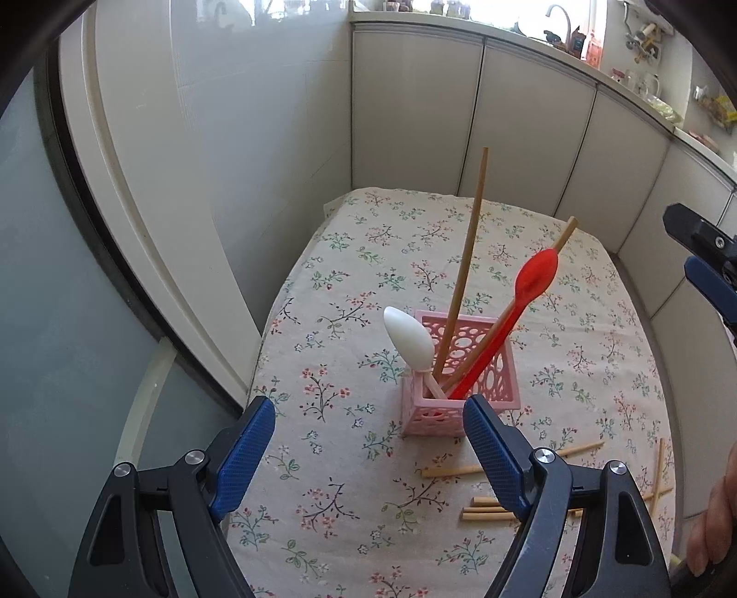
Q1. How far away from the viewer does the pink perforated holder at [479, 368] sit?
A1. Around 21.6 centimeters.

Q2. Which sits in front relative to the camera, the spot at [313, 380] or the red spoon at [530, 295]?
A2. The red spoon at [530, 295].

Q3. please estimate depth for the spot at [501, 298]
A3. Around 37.6 centimeters.

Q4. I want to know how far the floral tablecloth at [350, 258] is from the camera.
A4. Around 40.5 centimeters.

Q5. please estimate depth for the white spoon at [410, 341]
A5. Around 17.2 centimeters.

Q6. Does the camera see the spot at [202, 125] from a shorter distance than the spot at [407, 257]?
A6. Yep.

